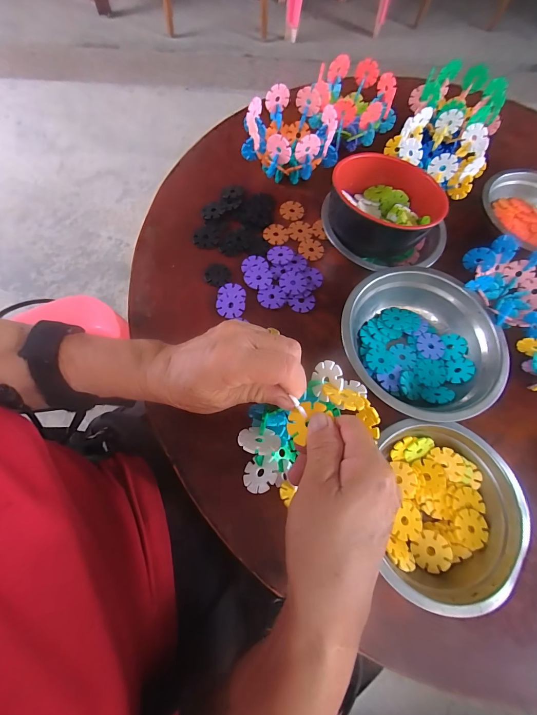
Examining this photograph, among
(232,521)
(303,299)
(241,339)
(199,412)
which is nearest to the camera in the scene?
(241,339)

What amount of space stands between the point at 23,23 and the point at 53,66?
11.61 inches

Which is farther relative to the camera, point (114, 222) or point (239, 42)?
point (239, 42)

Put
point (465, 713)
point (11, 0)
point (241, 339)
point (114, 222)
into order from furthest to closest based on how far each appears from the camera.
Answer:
point (11, 0) → point (114, 222) → point (465, 713) → point (241, 339)

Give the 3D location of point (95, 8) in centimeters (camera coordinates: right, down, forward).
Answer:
(-77.0, -155.4, 139.3)

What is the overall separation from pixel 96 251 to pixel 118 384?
37.25 inches

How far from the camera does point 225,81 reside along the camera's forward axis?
1.337 meters

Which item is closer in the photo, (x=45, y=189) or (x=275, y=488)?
(x=275, y=488)

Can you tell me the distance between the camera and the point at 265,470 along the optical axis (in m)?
0.250

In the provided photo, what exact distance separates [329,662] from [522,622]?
0.817 ft

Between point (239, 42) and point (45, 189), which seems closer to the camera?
point (45, 189)

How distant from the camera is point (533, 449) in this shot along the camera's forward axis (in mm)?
320

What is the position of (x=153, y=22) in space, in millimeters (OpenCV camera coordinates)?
(-508, -1483, 1384)

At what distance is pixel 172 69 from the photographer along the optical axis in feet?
4.322

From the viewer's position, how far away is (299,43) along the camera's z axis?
4.787 ft

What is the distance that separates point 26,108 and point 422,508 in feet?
5.489

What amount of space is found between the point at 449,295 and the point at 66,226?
1143 millimetres

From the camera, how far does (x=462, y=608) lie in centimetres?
23.6

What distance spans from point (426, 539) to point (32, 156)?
59.99 inches

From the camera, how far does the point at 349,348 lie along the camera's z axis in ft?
1.000

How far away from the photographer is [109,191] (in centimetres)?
106.4

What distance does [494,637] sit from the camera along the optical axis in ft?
0.869

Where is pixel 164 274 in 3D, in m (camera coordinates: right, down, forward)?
(-0.121, -0.097, 0.365)
